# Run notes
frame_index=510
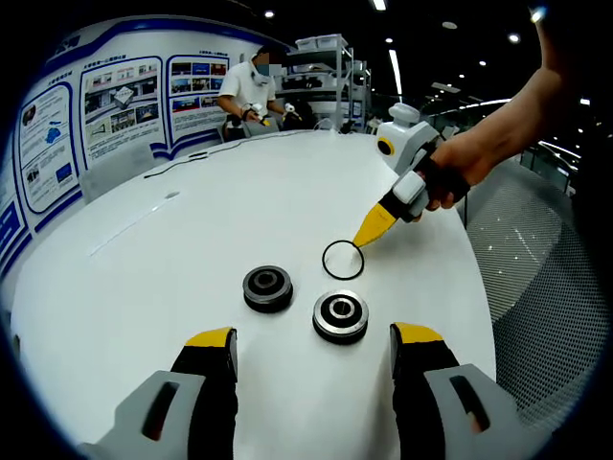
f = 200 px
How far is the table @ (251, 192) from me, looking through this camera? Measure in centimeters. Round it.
39
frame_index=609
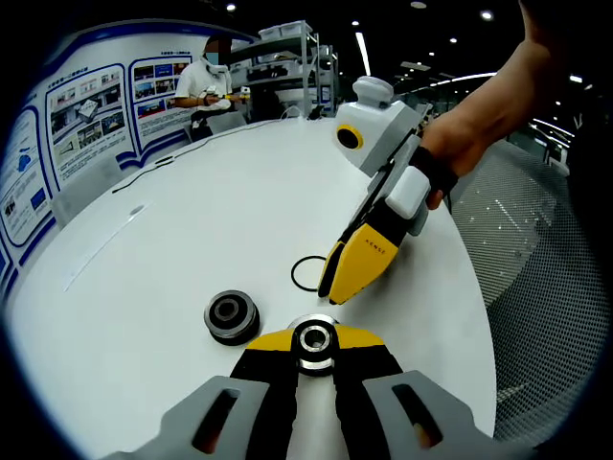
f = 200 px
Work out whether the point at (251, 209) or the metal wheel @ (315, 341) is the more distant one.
point at (251, 209)
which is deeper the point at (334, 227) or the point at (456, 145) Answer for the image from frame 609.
point at (334, 227)
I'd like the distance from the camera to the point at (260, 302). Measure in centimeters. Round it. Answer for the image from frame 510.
15
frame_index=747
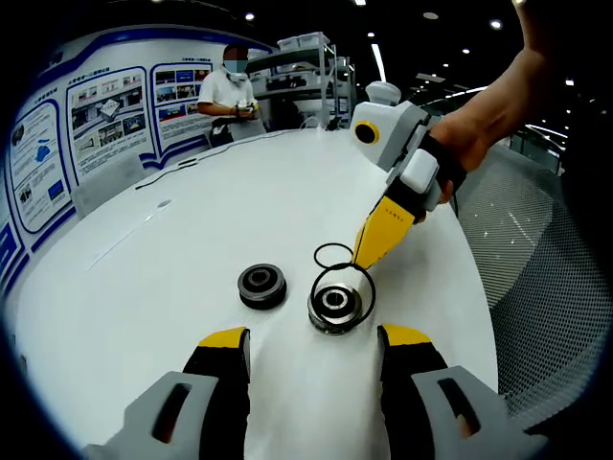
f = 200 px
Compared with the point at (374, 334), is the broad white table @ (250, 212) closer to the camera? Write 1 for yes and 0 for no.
0
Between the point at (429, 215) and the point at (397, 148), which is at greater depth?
point at (429, 215)
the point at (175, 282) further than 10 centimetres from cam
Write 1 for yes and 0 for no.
1
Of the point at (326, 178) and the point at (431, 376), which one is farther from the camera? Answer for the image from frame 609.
point at (326, 178)
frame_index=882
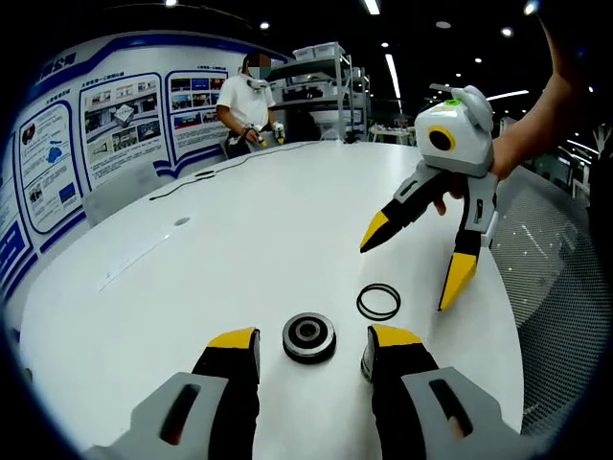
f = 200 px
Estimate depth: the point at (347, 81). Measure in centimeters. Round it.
222
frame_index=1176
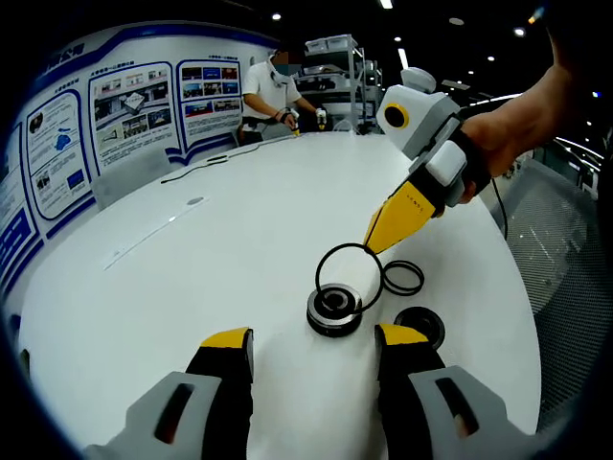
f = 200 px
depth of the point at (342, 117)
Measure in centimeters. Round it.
227
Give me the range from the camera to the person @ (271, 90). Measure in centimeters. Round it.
120
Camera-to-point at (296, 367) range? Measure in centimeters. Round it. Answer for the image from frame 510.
12
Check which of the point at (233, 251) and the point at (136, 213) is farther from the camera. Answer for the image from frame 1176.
point at (136, 213)
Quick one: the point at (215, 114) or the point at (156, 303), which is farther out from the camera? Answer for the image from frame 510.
point at (215, 114)
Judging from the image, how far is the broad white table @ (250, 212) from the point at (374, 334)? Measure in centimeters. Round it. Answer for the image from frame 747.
26
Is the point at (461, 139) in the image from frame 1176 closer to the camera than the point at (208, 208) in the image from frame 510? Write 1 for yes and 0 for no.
1
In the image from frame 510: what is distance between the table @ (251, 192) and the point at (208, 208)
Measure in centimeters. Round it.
9
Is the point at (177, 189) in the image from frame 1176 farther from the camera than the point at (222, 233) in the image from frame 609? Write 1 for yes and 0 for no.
1
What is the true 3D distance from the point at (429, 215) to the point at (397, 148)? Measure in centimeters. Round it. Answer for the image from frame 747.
16
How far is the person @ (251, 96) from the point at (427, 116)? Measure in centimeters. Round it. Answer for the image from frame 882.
158
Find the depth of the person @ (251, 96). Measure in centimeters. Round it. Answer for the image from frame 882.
125
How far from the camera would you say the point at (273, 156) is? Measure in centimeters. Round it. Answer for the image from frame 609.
52
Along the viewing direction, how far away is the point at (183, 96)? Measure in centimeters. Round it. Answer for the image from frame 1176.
149
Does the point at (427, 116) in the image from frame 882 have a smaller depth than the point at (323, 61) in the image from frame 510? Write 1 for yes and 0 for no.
1
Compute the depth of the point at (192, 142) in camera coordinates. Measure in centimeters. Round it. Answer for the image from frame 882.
194
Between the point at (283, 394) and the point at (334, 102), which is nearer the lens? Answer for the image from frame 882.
point at (283, 394)
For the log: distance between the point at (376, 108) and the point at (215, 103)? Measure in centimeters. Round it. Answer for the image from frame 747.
149
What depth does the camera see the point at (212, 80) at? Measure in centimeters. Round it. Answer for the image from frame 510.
177
